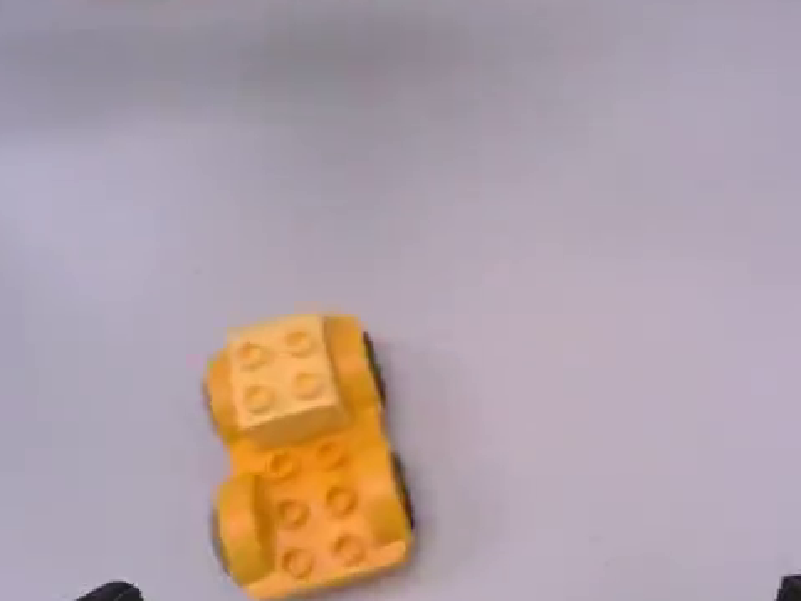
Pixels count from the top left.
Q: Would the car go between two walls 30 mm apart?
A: No.
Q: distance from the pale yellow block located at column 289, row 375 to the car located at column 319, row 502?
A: Approximately 41 mm.
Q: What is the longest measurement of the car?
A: Approximately 89 mm.
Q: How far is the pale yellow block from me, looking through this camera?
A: Approximately 209 mm.
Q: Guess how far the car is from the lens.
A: Approximately 207 mm.
